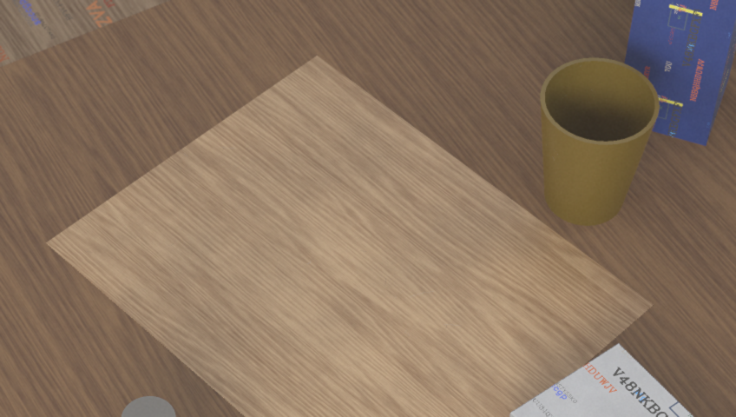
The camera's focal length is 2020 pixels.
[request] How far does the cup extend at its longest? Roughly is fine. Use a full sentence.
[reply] The true length of the cup, not its pixel size, is 0.1 m.
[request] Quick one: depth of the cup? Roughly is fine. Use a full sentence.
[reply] The distance between the lens and the cup is 1.4 m.
